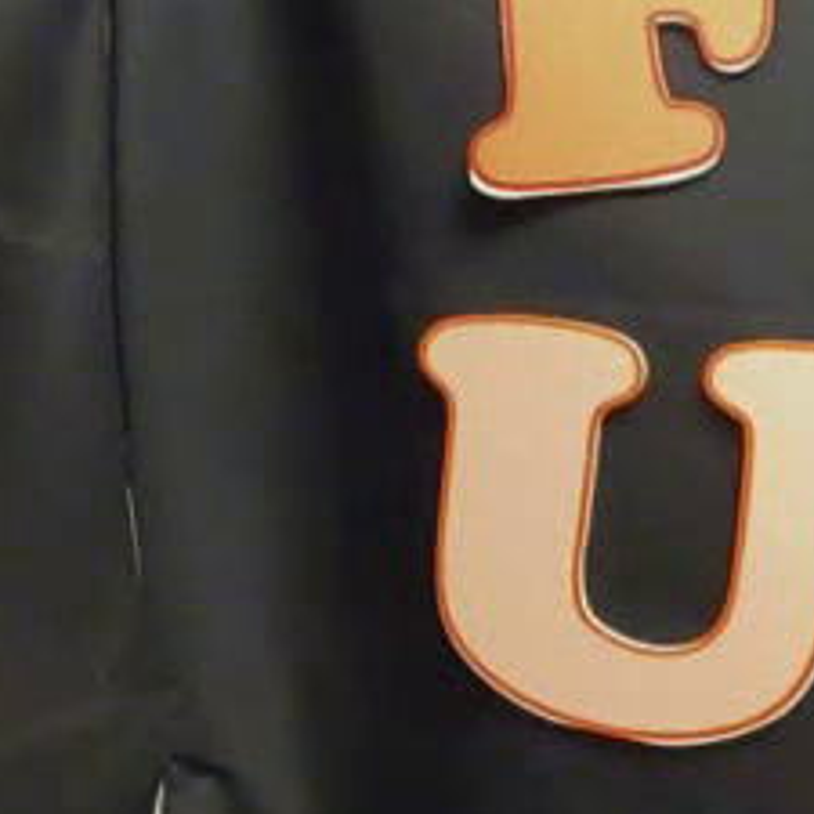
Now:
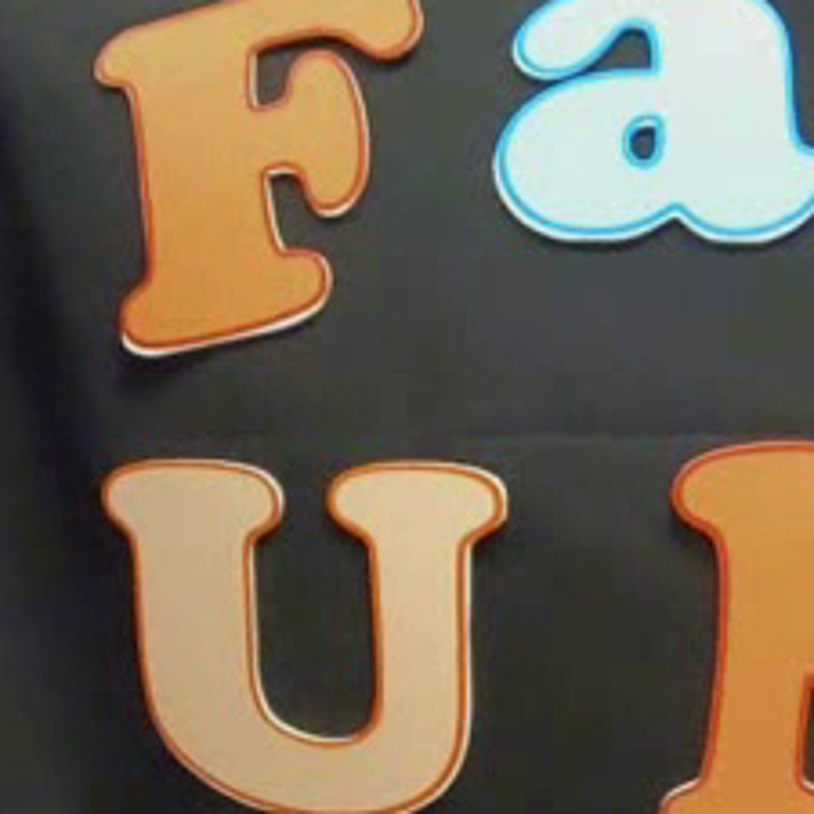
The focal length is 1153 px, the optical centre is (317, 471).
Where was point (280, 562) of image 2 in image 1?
[630, 441]
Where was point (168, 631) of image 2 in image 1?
[478, 509]
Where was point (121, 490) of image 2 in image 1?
[444, 344]
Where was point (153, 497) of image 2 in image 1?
[485, 355]
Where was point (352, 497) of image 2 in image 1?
[735, 374]
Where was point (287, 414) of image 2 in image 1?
[650, 280]
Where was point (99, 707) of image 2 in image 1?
[368, 597]
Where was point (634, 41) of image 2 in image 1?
out of view
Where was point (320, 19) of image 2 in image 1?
out of view
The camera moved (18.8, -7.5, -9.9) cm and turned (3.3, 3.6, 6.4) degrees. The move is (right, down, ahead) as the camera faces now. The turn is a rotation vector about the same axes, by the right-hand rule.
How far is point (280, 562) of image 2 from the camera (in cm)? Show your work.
Same point in image 1: (630, 441)
Lens distortion: too large to triangulate
Estimated depth ≈ 86.2 cm
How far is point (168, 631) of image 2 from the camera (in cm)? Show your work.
Same point in image 1: (478, 509)
Lens distortion: too large to triangulate
Estimated depth ≈ 91.4 cm
